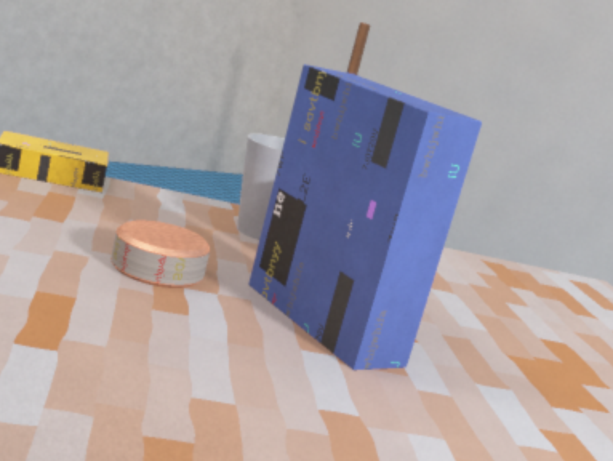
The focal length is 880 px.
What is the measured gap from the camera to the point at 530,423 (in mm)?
685

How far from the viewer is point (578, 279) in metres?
1.181

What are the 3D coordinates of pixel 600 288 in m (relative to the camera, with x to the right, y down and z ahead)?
(0.387, 0.077, 1.162)

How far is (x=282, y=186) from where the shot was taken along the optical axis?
2.586ft

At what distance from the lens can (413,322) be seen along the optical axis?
714 mm

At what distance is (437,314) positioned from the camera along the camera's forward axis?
0.885m

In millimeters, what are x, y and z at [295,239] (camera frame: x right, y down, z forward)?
(-10, 8, 768)

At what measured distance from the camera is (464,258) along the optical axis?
113.4cm

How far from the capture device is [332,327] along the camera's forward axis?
720 millimetres

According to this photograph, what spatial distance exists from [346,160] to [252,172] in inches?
10.31

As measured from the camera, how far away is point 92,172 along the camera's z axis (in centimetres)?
99.0

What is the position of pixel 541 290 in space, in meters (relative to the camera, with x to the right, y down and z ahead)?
(0.287, 0.073, 1.077)

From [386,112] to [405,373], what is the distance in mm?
211

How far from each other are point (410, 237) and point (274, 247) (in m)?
0.159

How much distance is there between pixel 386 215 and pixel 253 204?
318mm

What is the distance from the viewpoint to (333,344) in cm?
71.7
